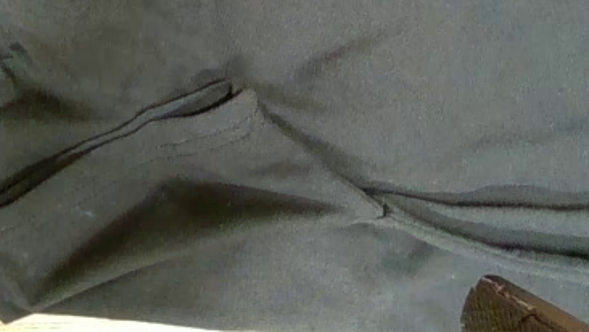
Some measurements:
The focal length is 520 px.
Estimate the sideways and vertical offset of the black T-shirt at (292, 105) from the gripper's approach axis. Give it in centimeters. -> right by 3.4, then down by 3.5
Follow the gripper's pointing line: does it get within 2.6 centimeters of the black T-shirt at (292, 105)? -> no
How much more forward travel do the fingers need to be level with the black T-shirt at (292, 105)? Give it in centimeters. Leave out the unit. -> 15.1
